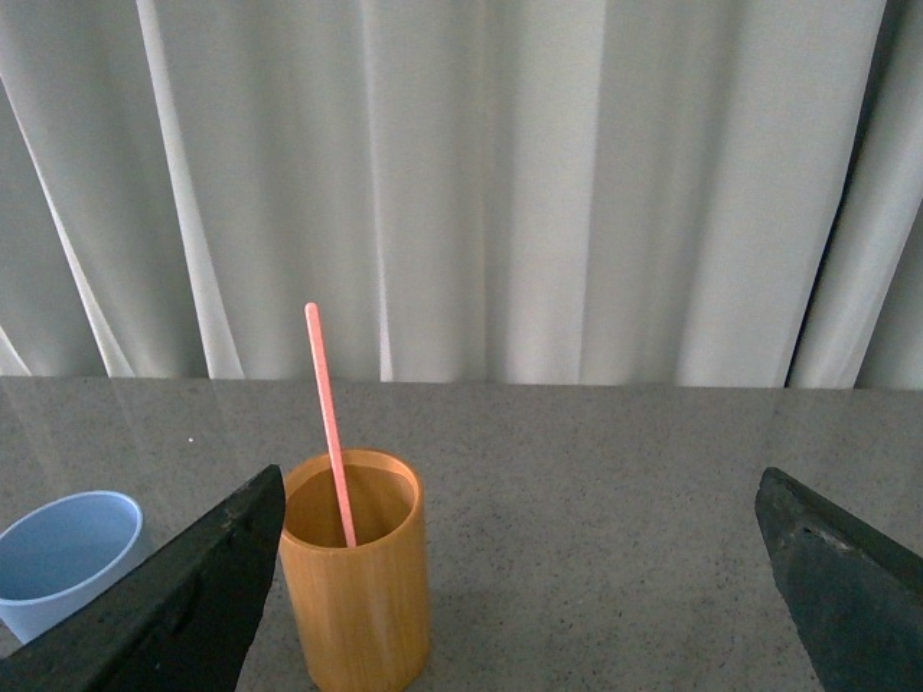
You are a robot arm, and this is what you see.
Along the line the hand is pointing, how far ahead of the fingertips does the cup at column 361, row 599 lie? approx. 11.4cm
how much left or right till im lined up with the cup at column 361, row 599 6.0cm left
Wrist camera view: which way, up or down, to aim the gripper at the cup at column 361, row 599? down
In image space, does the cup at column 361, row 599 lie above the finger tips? no
